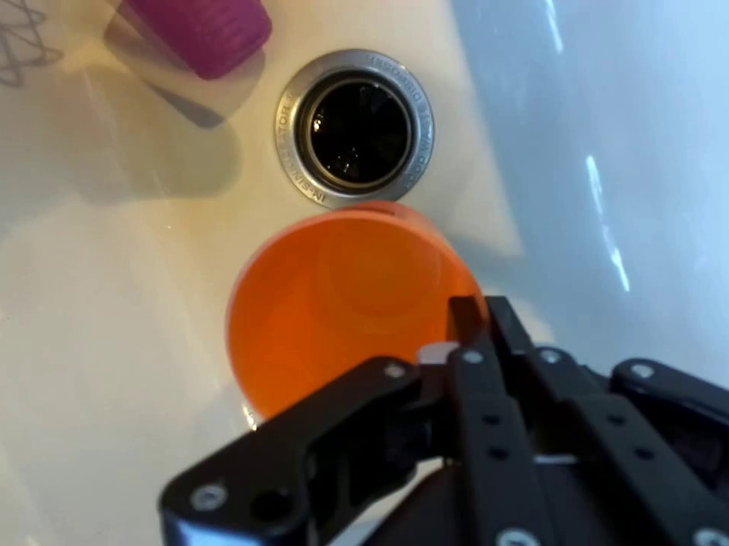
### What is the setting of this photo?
Inside a white sink

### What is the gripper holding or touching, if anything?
The gripper appears to be holding an orange cup by its rim.

### camera distance: pixel [580, 264] less than pixel [42, 156]? (yes/no)
No

### please estimate depth for the drain located at [355, 130]
Roughly is fine.
412 millimeters

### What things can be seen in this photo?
Orange cup, purple object, drain, wire object, black gripper, sink

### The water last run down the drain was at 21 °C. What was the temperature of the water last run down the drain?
The water last run down the drain was at 21 °C.

